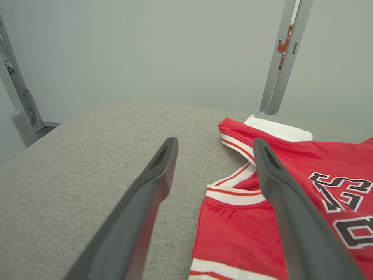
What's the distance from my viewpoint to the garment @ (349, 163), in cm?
22.8 cm.
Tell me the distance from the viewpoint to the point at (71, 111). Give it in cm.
86.5 cm.
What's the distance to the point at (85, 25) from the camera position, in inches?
25.8 in.
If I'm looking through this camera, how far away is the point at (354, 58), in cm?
54.7 cm.
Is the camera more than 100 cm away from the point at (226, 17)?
No.
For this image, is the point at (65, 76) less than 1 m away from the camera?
Yes.
